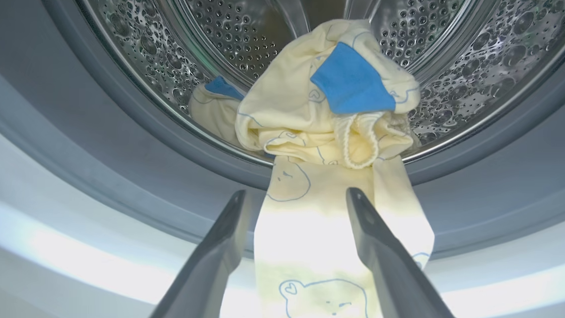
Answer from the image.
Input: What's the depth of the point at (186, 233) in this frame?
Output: Roughly 14.8 centimetres from the viewpoint.
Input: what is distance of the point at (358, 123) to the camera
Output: Its depth is about 19.6 centimetres.
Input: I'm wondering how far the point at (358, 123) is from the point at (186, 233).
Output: Approximately 14.9 centimetres.
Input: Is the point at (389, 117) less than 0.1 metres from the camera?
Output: No.
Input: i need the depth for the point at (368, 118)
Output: Close to 19.0 centimetres.
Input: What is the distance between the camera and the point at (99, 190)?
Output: Its depth is about 13.3 centimetres.
